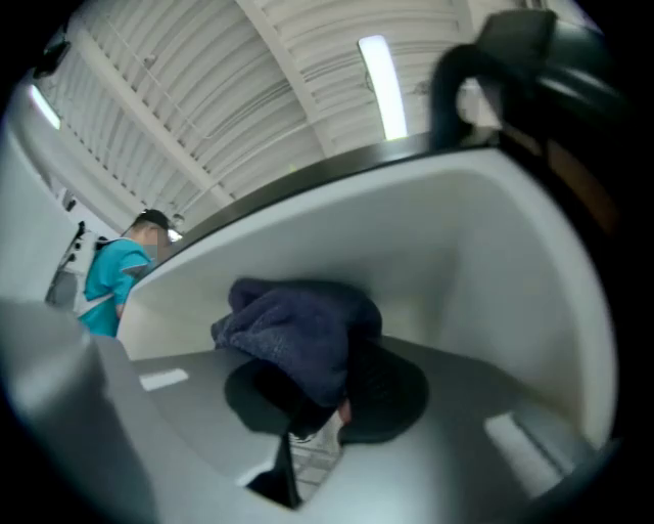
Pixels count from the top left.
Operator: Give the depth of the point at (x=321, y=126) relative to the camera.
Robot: about 1.17 m
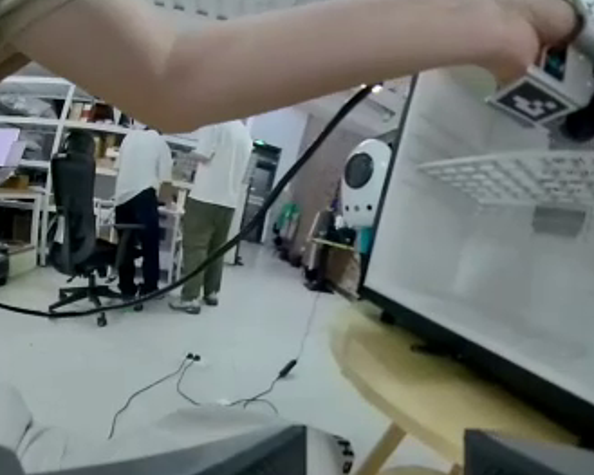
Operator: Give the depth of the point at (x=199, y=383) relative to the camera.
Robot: about 1.32 m
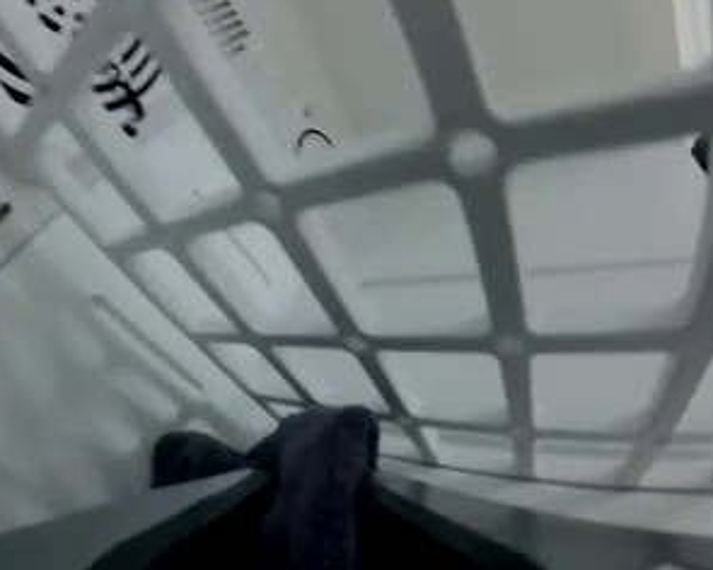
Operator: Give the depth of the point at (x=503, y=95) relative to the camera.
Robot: about 0.19 m
